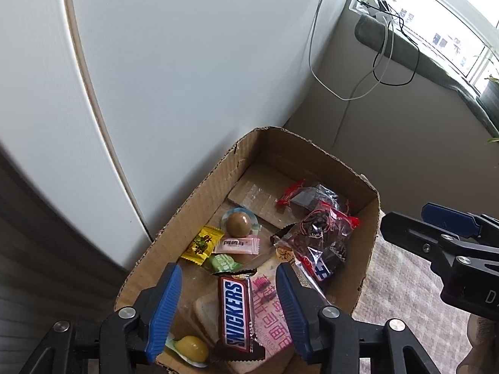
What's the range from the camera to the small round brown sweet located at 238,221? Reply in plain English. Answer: The camera is 24.3 centimeters from the small round brown sweet located at 238,221.
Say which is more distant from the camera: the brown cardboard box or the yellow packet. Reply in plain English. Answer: The brown cardboard box is deeper.
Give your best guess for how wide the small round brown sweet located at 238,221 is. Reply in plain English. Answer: 2.7 centimeters or so.
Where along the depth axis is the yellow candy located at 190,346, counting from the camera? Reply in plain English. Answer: Roughly 16.8 centimeters from the viewpoint.
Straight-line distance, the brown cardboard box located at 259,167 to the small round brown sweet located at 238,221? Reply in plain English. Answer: Around 9.2 centimeters, point to point.
